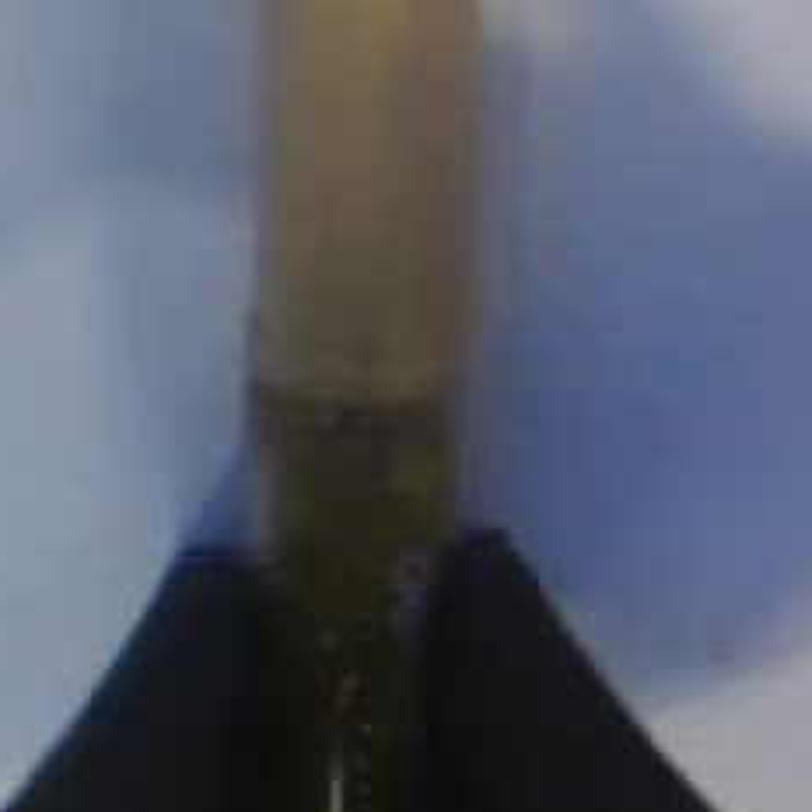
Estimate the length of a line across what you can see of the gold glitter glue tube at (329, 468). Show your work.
Physical span ≈ 1.3 cm
Edge pixels: (254, 465), (453, 473)
Span in the image = sqrt((453 - 254)^2 + (473 - 465)^2) = 199 px
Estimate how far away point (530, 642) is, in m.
0.102
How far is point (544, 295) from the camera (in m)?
0.111
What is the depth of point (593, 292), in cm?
11.1
